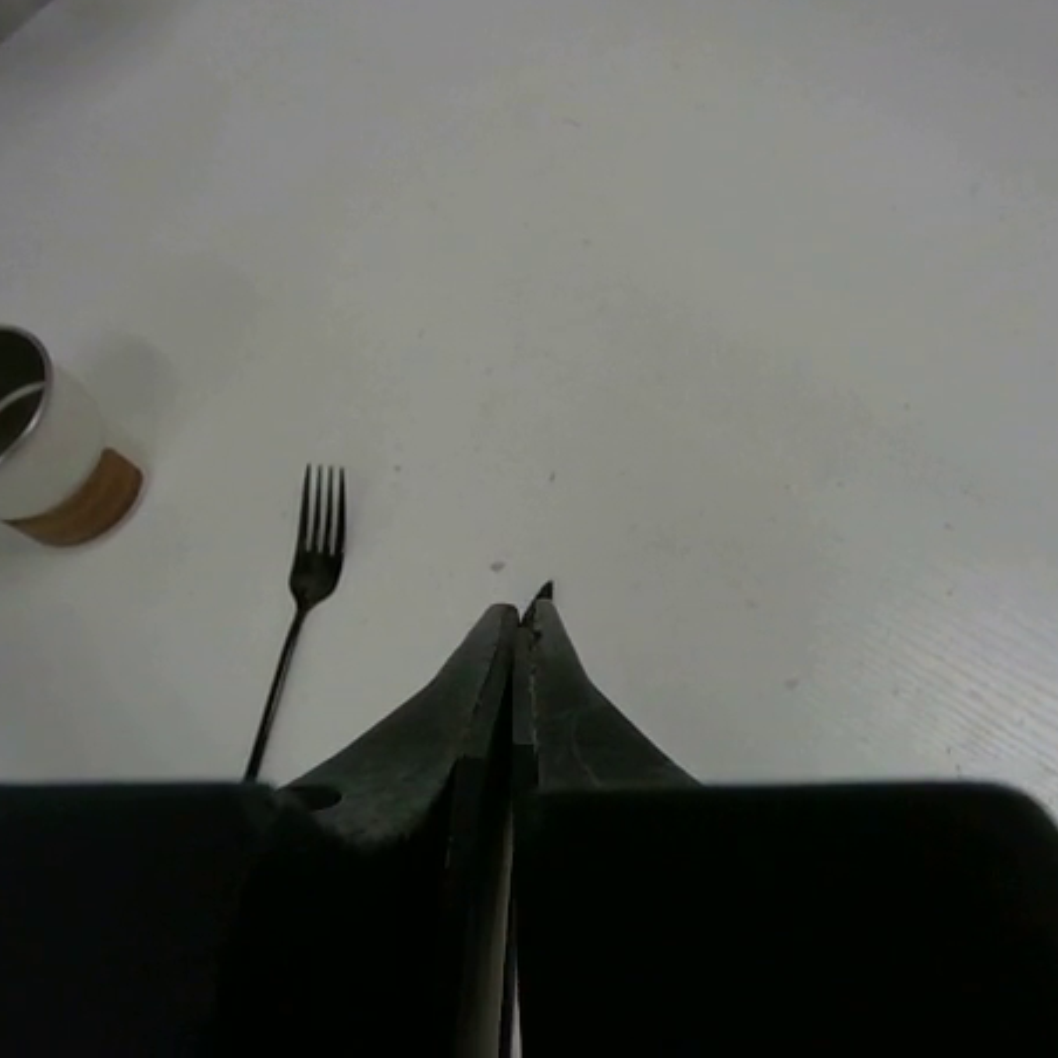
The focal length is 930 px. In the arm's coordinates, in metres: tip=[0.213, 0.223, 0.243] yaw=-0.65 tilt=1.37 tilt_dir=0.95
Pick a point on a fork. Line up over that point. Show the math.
Fork: pixel (324, 502)
Where the gripper would land: (649, 832)
Offset right in the picture: about -0.138 m
Offset up in the picture: about 0.147 m
Picture right, in the arm's axes = (cos(yaw), sin(yaw)) = (cos(-0.65), sin(-0.65)) = (0.796, -0.605)
Picture up, in the arm's axes = (-sin(yaw), cos(yaw)) = (0.605, 0.796)
Move = offset right * picture right + offset up * picture up = -0.138 * (0.796, -0.605) + 0.147 * (0.605, 0.796) = (-0.021, 0.201) m
Goal = tip + move = (0.213, 0.223) + (-0.021, 0.201) = (0.192, 0.424) m
Length of the move = sqrt((-0.021)^2 + 0.201^2) = 0.202 m
Already lined up (within 0.02 m)? 0.202 >= 0.02, so no
